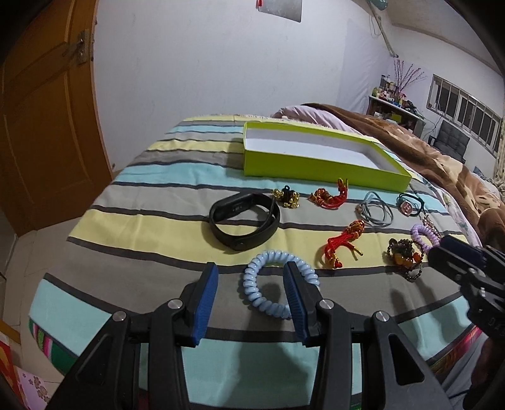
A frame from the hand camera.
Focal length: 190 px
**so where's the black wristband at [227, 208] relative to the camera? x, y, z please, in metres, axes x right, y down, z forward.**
(-0.020, -0.007, 0.178)

